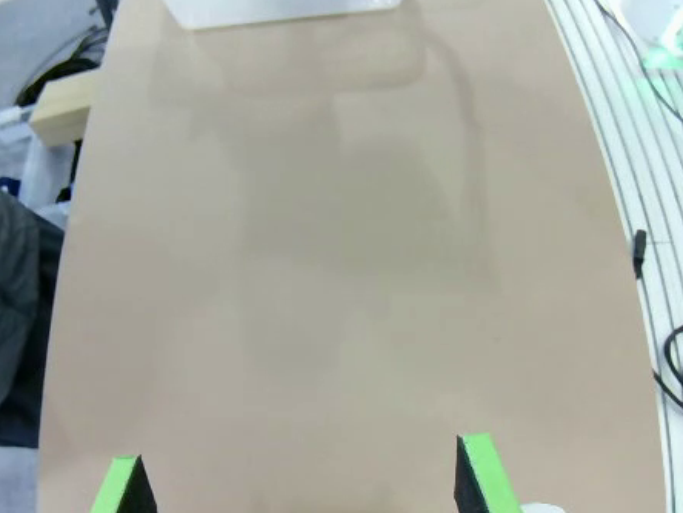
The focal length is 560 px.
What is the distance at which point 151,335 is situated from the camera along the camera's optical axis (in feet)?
1.705

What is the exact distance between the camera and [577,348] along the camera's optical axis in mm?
479

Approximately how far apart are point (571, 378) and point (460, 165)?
23.9 cm

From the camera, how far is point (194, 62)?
0.664m

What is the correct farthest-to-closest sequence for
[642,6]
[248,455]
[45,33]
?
1. [45,33]
2. [642,6]
3. [248,455]

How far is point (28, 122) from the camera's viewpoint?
5.702ft

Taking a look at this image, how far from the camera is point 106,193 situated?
0.594 m

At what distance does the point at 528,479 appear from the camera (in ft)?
1.432

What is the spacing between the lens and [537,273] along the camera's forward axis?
20.19 inches

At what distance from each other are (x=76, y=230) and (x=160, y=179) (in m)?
0.113

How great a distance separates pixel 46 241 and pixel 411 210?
537 millimetres

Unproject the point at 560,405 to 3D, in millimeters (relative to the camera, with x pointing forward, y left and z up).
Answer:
(460, -197, -129)

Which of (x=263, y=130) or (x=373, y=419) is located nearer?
(x=373, y=419)

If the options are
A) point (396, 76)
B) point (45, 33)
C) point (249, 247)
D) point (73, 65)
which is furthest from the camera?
point (45, 33)

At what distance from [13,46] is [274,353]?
95.30 inches

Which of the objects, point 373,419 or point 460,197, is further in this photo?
point 460,197

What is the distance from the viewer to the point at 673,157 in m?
0.709

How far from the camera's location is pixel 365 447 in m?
0.461

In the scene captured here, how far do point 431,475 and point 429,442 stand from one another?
0.028 m

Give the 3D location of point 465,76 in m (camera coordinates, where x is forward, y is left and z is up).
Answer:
(0.616, -0.145, 0.209)

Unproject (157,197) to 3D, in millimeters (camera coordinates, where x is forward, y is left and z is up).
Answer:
(584, 199, 66)

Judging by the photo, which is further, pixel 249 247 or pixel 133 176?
pixel 133 176

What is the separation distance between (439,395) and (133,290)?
1.043 ft
